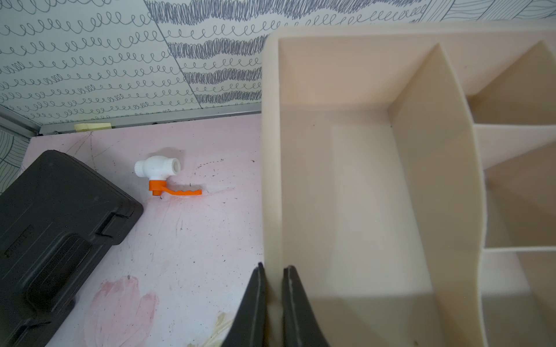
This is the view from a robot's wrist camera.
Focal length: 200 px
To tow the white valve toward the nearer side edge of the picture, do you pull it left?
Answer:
Yes.
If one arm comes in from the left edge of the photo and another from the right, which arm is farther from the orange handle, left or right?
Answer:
Right.
